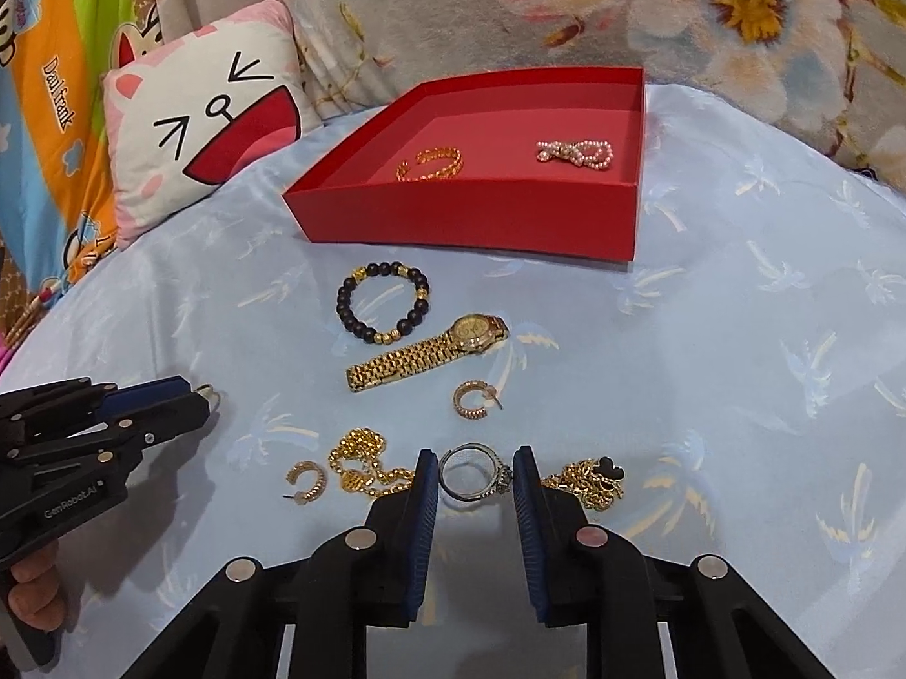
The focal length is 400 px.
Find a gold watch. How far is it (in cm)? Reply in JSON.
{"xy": [473, 334], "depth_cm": 19.1}
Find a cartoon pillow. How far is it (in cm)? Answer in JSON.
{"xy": [214, 101], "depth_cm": 37.8}
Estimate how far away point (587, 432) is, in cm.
15.3
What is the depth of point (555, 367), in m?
0.177
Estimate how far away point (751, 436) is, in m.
0.138
